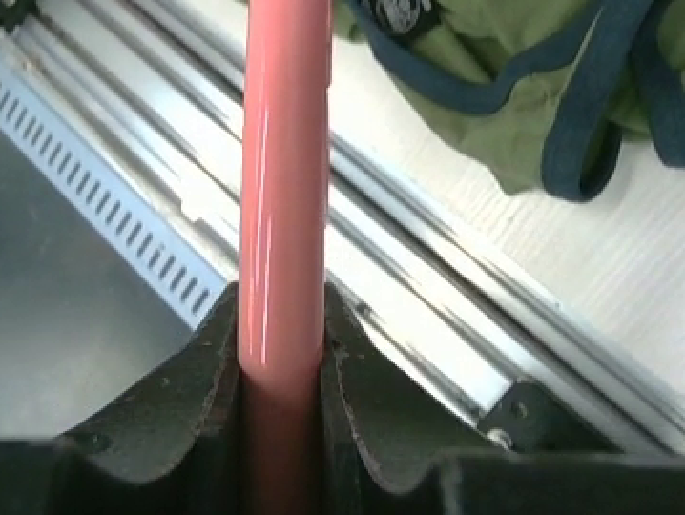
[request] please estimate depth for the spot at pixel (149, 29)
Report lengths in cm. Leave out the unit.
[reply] 47.5
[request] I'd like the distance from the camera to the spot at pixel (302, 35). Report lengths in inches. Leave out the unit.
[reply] 4.1
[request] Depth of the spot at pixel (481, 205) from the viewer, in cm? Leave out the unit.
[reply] 39.9
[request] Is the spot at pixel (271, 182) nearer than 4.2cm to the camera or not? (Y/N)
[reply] N
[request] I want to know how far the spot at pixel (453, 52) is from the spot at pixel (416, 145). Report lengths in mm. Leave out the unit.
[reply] 56
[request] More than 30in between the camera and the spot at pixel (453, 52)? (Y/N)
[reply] N
